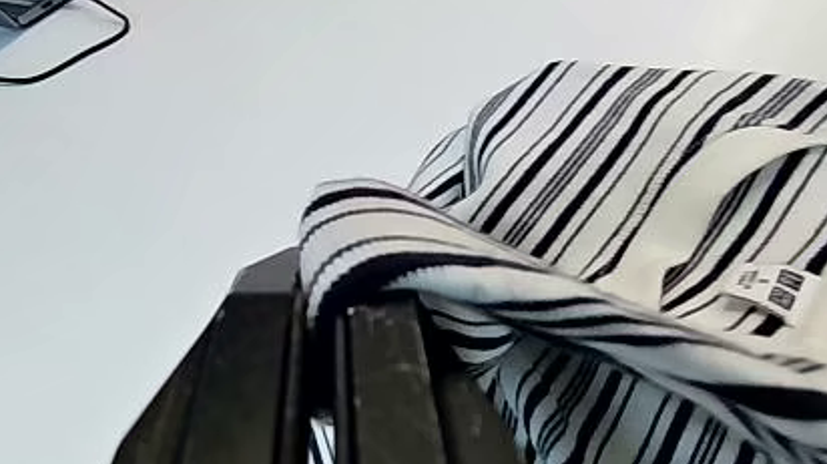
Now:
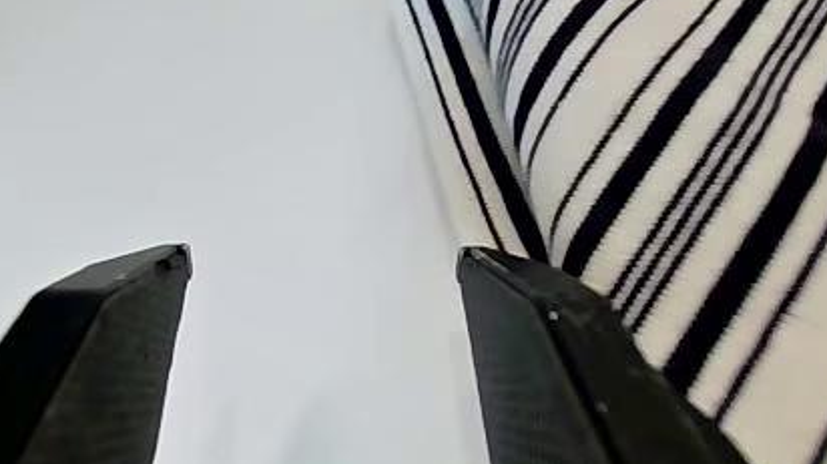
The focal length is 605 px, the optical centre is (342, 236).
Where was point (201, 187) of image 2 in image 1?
[74, 291]
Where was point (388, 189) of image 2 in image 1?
[165, 296]
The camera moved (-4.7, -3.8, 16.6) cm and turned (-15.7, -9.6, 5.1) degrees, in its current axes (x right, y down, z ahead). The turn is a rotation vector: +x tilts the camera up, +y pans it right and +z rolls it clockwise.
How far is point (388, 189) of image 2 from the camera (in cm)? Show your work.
In image 1: (165, 296)
Lens distortion: small
Corrected for the turn = (165, 296) rotated by (15.7, 9.6, -5.1) degrees = (269, 140)
Shift in x = 269 - 388 = -119 px
Pixels from centre = 269 - 342 = -73 px
Depth = (focal length * move right - pixels from centre * move ahead) / shift = (605 * (-4.7) - (-73) * 16.6) / (-119) = (-2843.5 - (-1211.8)) / (-119) = -1631.7 / (-119) = 13.7 cm
